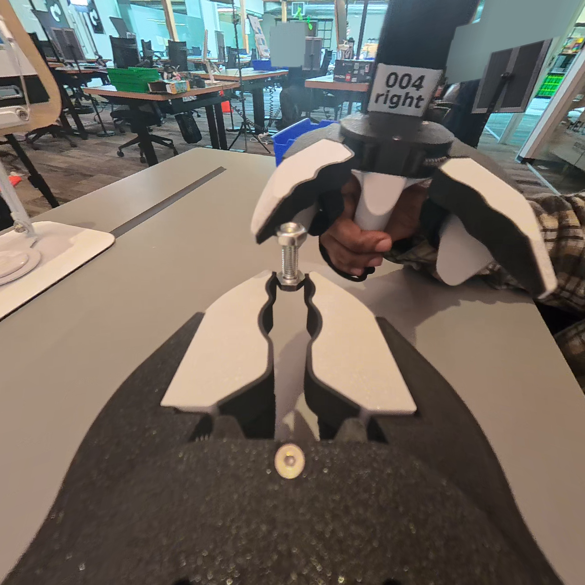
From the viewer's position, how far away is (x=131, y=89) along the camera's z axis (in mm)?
1839

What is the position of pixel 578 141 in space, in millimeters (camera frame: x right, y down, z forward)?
(3039, -1603, 2611)

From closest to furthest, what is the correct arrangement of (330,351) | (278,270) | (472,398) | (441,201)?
(330,351), (441,201), (472,398), (278,270)

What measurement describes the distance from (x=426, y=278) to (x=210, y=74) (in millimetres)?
3165

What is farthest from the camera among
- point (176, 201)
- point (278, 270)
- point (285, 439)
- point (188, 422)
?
point (176, 201)

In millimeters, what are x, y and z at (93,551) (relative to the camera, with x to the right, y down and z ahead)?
(-31, 40, 38)

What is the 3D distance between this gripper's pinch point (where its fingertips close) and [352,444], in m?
0.102

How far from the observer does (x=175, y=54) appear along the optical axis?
3.982m

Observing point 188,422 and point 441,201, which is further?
point 441,201

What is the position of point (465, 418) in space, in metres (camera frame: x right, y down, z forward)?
(0.043, 0.032, 0.062)

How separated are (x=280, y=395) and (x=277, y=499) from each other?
17.4cm

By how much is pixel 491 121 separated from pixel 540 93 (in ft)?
2.910

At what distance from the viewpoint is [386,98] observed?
0.169 metres

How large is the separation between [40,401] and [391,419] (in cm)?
27.6

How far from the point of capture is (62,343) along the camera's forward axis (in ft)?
0.791

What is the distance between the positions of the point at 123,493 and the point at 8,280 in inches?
15.69

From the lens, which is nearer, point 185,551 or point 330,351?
point 185,551

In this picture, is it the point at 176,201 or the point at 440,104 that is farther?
the point at 440,104

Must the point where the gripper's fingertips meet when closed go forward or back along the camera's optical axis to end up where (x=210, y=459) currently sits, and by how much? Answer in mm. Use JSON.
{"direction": "back", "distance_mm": 94}

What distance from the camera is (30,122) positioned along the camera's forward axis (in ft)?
0.925

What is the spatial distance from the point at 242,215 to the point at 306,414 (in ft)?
1.169

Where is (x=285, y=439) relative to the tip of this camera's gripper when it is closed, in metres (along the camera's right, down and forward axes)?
(-0.004, 0.122, 0.043)

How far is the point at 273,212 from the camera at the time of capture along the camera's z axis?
0.110 m

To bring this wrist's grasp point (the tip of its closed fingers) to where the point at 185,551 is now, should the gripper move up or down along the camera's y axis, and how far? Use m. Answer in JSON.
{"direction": "down", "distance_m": 0.051}

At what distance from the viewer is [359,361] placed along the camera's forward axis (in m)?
0.076

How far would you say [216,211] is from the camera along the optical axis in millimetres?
452

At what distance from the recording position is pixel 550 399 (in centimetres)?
21.5
